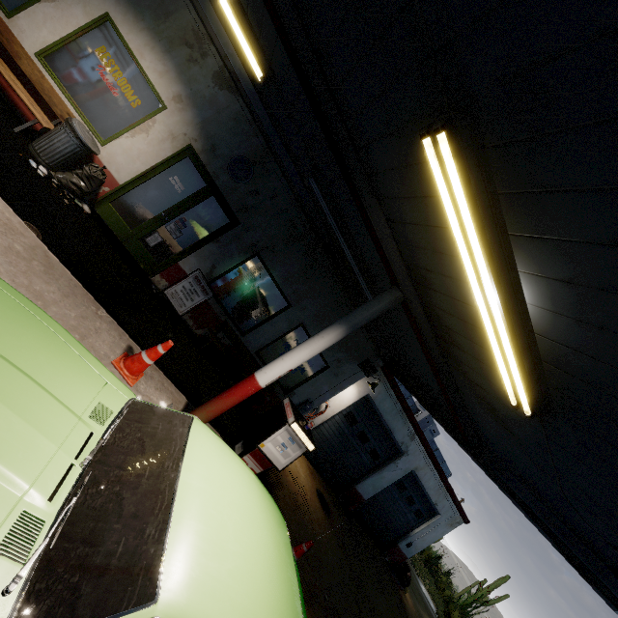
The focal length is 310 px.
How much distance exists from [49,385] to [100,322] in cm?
261

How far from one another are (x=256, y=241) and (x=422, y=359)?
4753mm

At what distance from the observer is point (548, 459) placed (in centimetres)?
381

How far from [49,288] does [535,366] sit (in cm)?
546

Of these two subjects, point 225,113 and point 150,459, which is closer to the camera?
point 150,459

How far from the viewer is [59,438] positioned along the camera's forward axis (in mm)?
1866

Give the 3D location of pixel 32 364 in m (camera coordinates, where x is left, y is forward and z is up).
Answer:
(1.81, 2.02, -0.36)

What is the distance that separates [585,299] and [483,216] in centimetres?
87

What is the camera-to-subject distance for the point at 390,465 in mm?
12461

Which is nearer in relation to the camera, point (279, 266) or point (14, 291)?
point (14, 291)

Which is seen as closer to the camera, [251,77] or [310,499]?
[251,77]

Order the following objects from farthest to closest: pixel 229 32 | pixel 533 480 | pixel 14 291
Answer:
pixel 229 32
pixel 533 480
pixel 14 291

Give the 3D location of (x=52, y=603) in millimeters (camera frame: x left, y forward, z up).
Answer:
(1099, 1324, -1264)

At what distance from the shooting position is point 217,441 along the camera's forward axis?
2.71 meters

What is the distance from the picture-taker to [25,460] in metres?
1.63

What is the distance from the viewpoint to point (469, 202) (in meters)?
2.35

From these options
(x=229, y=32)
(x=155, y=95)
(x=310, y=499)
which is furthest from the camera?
(x=310, y=499)

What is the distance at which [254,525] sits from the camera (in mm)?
2379

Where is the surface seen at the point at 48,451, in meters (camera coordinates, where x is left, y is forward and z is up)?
(1.49, 1.76, -0.81)

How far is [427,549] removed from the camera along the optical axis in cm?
3853

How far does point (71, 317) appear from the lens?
152 inches

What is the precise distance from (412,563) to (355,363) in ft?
88.4

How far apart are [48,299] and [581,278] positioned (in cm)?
511
